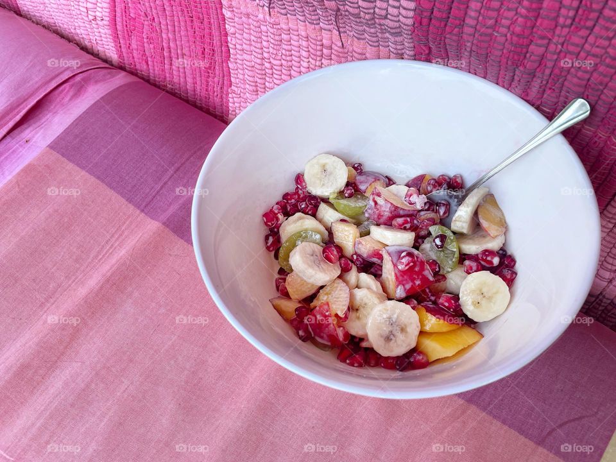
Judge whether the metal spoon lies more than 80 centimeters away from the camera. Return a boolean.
False
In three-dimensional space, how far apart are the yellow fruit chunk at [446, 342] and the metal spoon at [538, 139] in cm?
12.5 centimeters.
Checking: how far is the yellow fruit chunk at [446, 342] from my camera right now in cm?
40.5 centimeters.
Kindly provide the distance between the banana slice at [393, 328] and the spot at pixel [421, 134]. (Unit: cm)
13.1 centimeters.
